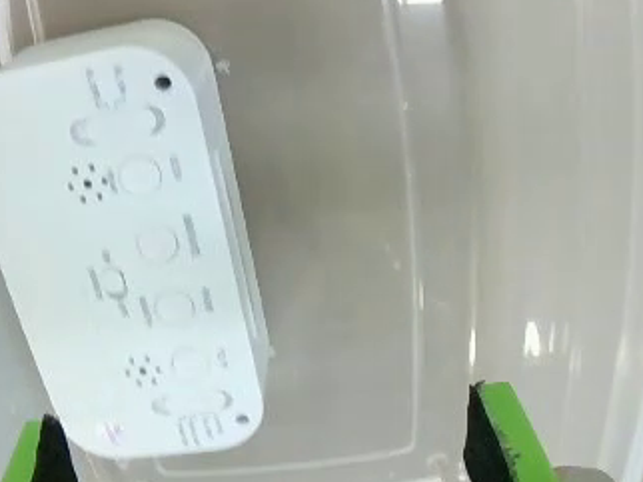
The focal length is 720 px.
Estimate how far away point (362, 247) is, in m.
0.259
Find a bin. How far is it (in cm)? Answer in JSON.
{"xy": [590, 127], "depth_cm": 23.5}
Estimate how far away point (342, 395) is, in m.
0.286
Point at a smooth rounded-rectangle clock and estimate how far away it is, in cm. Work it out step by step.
Location: (116, 241)
Opposite edges: (2, 275), (242, 222)
Span in pixels = √((242 - 2)² + (275 - 222)²) = 246 px
Actual span ≈ 7.3 cm
Depth = focal length · actual span / span in pixels = 720 · 7.3 / 246 = 21.4 cm
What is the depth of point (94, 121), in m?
0.187
